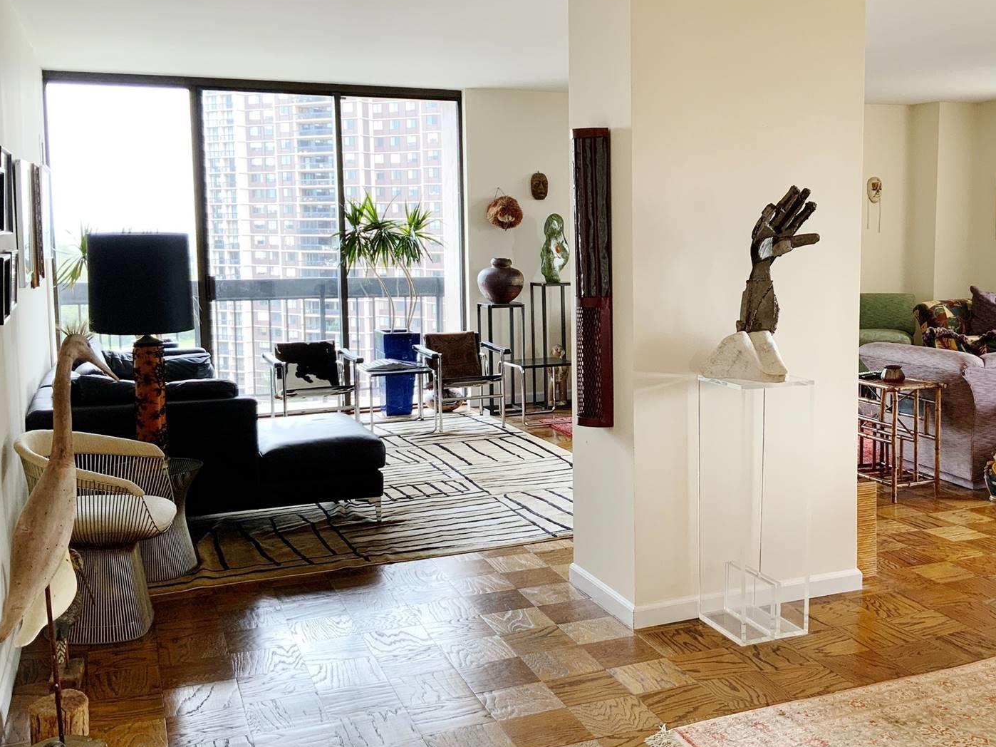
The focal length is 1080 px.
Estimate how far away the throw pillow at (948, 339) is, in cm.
642.6
